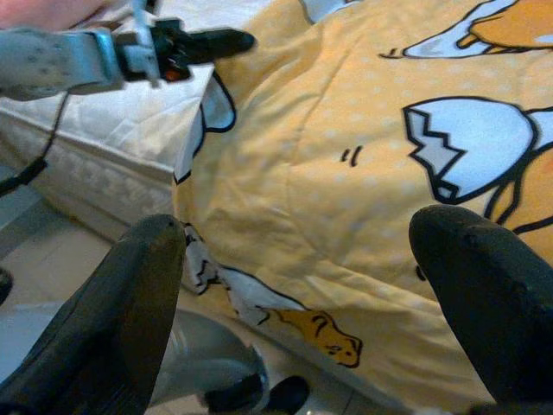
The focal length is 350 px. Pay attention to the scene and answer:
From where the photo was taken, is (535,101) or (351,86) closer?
(535,101)

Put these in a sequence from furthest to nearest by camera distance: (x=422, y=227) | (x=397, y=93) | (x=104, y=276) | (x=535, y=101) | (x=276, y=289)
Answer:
1. (x=276, y=289)
2. (x=397, y=93)
3. (x=535, y=101)
4. (x=422, y=227)
5. (x=104, y=276)

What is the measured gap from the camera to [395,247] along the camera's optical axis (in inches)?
11.70

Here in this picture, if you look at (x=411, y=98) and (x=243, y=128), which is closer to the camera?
(x=411, y=98)

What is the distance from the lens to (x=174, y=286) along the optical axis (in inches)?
3.46

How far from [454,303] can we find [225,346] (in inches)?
14.25

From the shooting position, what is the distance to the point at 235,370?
16.60 inches

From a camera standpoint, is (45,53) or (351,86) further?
(351,86)

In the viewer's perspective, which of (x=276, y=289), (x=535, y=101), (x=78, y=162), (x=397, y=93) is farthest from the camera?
(x=78, y=162)

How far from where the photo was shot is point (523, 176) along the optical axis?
0.252m

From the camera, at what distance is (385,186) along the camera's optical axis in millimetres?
303

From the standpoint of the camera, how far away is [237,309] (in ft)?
1.780

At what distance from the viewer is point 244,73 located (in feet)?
1.331

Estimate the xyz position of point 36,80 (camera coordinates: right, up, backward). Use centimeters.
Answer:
(-21.7, 11.2, -31.3)

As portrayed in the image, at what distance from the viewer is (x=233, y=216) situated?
403 millimetres

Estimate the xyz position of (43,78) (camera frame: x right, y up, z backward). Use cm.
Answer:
(-21.2, 11.4, -31.5)

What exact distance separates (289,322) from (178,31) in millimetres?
367

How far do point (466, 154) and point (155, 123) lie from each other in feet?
1.371

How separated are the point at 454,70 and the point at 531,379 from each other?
13.61 inches

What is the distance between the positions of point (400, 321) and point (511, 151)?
16.6 centimetres

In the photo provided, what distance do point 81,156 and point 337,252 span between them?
0.591m

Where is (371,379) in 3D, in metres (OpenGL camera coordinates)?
(0.112, -0.205, -0.407)

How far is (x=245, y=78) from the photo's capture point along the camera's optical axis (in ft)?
1.336
